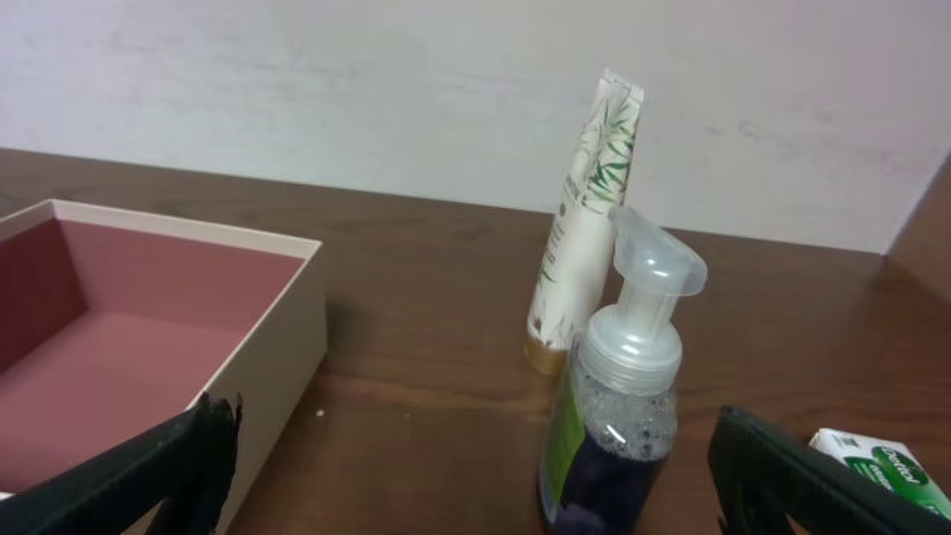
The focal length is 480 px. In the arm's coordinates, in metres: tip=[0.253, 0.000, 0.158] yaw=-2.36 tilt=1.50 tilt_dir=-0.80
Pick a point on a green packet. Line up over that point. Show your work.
Green packet: pixel (884, 468)
Where the gripper would land: below the picture
Gap right in the picture ~ 0.250 m
Gap up in the picture ~ 0.121 m
Picture right, in the arm's axes = (cos(yaw), sin(yaw)) = (cos(-2.36), sin(-2.36)) = (-0.710, -0.704)
Picture up, in the arm's axes = (-sin(yaw), cos(yaw)) = (0.704, -0.710)
Move = gap right * picture right + gap up * picture up = 0.250 * (-0.710, -0.704) + 0.121 * (0.704, -0.710) = (-0.092, -0.262) m
Goal = tip + move = (0.253, 0.000) + (-0.092, -0.262) = (0.161, -0.262) m
Distance to move = sqrt((-0.092)**2 + (-0.262)**2) = 0.278 m
Already lined up (within 0.02 m)? 0.278 >= 0.02, so no
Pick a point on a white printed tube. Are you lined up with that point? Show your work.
White printed tube: pixel (586, 223)
Where the gripper would land: below the picture
Gap right in the picture ~ 0.072 m
Gap up in the picture ~ 0.203 m
Picture right, in the arm's axes = (cos(yaw), sin(yaw)) = (cos(-2.36), sin(-2.36)) = (-0.710, -0.704)
Picture up, in the arm's axes = (-sin(yaw), cos(yaw)) = (0.704, -0.710)
Move = gap right * picture right + gap up * picture up = 0.072 * (-0.710, -0.704) + 0.203 * (0.704, -0.710) = (0.092, -0.195) m
Goal = tip + move = (0.253, 0.000) + (0.092, -0.195) = (0.345, -0.195) m
Distance to move = sqrt(0.092**2 + (-0.195)**2) = 0.216 m
Lined up (within 0.02 m)? 0.216 >= 0.02, so no
